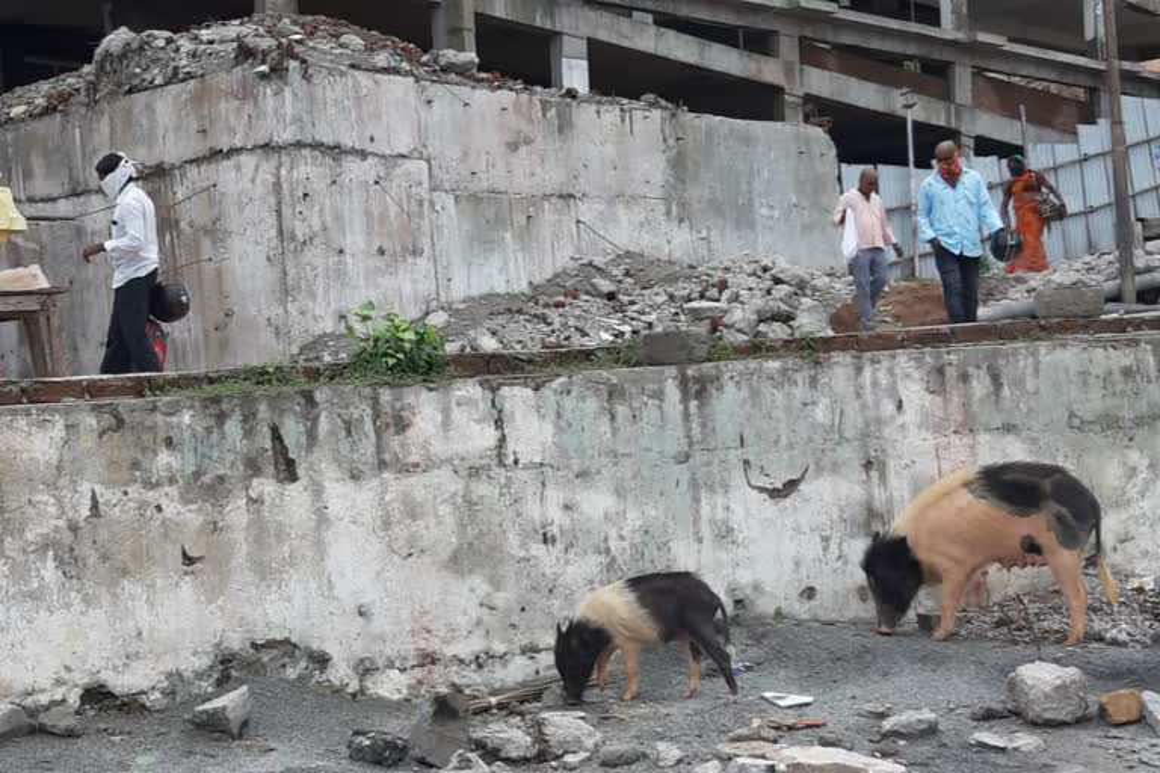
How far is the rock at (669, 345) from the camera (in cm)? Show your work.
Opposite edges: (636, 348), (711, 345)
Physical size ≈ 40.8 cm
Apparent size = √((711 − 636)² + (348 − 345)²) = 75 px
Focal length ≈ 1480 px
Distance from the camera = focal length × physical size ÷ apparent size = 1480 × 40.8 ÷ 75 = 805.1 cm
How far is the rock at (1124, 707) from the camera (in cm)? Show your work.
Opposite edges: (1100, 706), (1143, 706)
Physical size ≈ 20.1 cm
Apparent size = 1143 − 1100 = 43 px
Distance from the camera = focal length × physical size ÷ apparent size = 1480 × 20.1 ÷ 43 = 691.8 cm
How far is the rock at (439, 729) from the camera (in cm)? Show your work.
Opposite edges: (439, 691), (439, 767)
Physical size ≈ 33.7 cm
Apparent size = 767 − 691 = 76 px
Distance from the camera = focal length × physical size ÷ apparent size = 1480 × 33.7 ÷ 76 = 656.3 cm
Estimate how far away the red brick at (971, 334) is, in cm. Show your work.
Opposite edges: (950, 334), (998, 331)
Physical size ≈ 28.3 cm
Apparent size = √((998 − 950)² + (334 − 331)²) = 48 px
Distance from the camera = focal length × physical size ÷ apparent size = 1480 × 28.3 ÷ 48 = 872.6 cm
